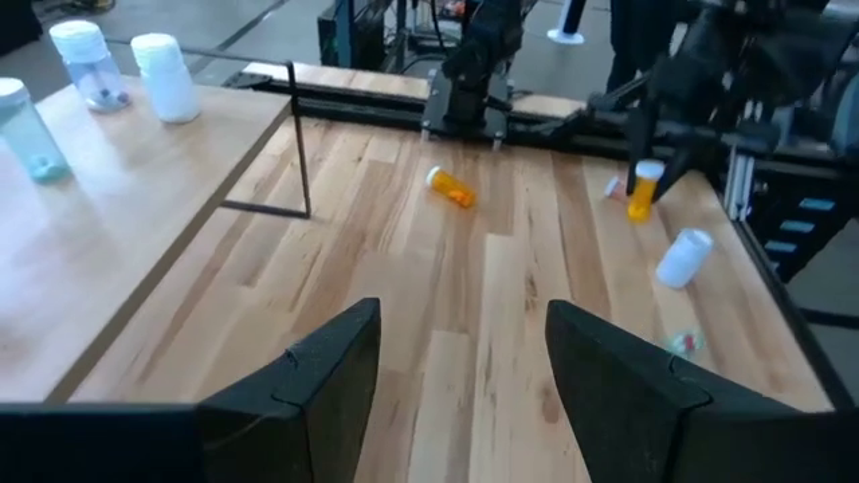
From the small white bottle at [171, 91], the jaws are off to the right as seen in the photo.
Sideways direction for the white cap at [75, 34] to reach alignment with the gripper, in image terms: right.
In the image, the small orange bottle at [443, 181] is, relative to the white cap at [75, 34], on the right.
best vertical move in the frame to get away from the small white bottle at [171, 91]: down
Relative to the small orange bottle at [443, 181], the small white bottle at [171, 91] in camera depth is closer.
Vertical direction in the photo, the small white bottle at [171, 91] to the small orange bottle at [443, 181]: down.
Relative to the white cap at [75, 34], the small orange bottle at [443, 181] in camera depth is farther.
